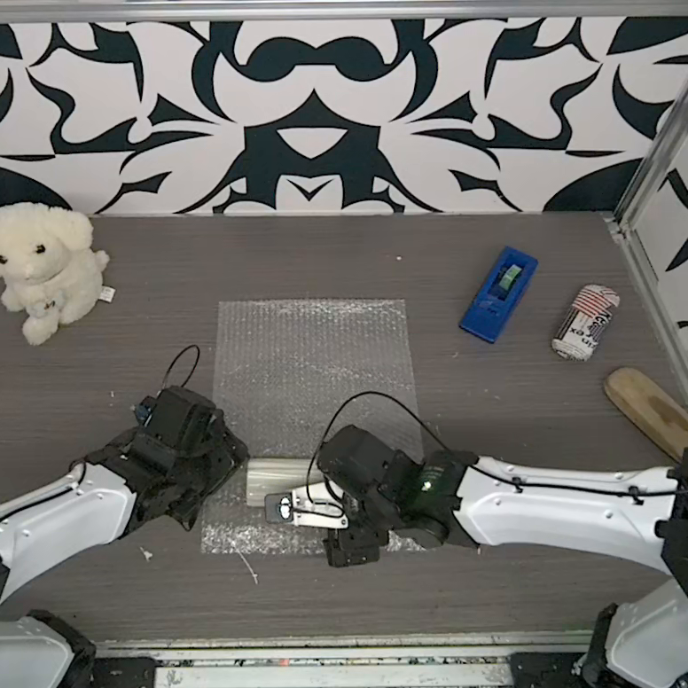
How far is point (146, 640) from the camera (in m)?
0.798
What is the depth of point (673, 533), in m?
0.457
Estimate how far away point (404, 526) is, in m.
0.632
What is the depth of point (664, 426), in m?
0.934
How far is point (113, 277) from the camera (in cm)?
113.3
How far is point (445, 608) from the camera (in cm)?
81.7
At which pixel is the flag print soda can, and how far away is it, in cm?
(579, 332), 102.9 cm
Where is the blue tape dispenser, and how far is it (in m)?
(499, 295), 1.055 m
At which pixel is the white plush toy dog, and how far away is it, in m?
(45, 259), 0.944 m
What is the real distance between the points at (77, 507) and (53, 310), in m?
0.522
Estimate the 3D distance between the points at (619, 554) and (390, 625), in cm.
38.8
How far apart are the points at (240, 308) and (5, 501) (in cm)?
59.7
